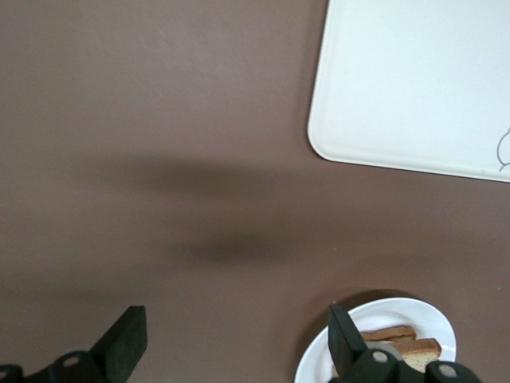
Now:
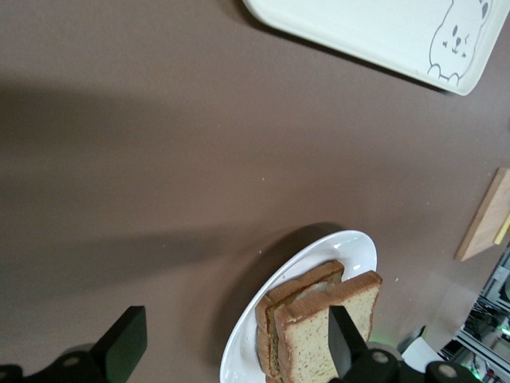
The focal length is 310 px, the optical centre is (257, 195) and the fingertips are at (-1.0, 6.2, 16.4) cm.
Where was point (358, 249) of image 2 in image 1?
[431, 320]
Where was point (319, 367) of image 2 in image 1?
out of view
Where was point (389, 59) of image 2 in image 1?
[448, 167]
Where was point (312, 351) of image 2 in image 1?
out of view
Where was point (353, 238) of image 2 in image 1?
[423, 309]
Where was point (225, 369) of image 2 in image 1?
[299, 380]
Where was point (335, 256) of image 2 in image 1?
[410, 323]
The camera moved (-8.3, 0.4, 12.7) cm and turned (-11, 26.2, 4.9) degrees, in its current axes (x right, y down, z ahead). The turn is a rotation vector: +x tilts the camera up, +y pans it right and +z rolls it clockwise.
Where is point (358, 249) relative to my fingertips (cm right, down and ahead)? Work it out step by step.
In image 1: (431, 320)
Lens distortion: small
With the camera's turn undone = (431, 320) rotated by (11, -26.2, -4.9) degrees = (275, 236)
Shift in x = 275 - 358 = -83 px
Pixels from centre = 275 - 257 = 18 px
Depth = (focal length * move right - pixels from centre * move ahead) / shift = (310 * (-8.3) - 18 * 12.7) / (-83) = (-2573 - 228.6) / (-83) = -2801.6 / (-83) = 33.8 cm
Right of the camera = (x - centre x) * depth / focal length = (358 - 257) * 33.8 / 310 = 11.0 cm
Down from the camera = (y - centre y) * depth / focal length = (249 - 195) * 33.8 / 310 = 5.9 cm
Offset = (right, down, depth) - fingertips = (11.0, 5.9, 33.8) - (-1.0, 6.2, 16.4) = (12.0, -0.3, 17.4) cm
Is that point where the fingertips would close? no
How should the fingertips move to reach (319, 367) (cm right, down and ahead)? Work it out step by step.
In image 1: out of view, so can't triangulate
Estimated depth ≈ 32.3 cm
Right of the camera ≈ 6.5 cm
Down from the camera ≈ 18.1 cm
Offset = (right, down, depth) - fingertips = (6.5, 18.1, 32.3) - (-1.0, 6.2, 16.4) = (7.5, 11.9, 15.9) cm
Is that point where the fingertips would close? no
